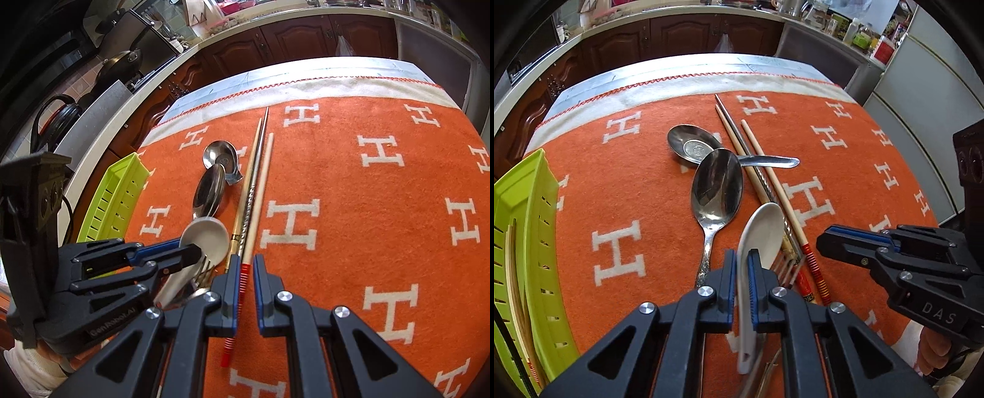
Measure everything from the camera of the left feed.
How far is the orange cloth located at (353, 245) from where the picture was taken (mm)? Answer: ~122 millimeters
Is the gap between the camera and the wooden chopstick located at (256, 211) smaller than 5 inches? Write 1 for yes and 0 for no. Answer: 0
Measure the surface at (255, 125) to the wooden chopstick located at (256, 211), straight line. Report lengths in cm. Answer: ~13 centimeters
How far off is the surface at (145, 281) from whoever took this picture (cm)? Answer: ~11 centimeters
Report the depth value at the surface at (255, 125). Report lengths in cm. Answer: ~23 centimeters
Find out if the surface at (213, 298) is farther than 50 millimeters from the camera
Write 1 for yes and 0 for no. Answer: 1
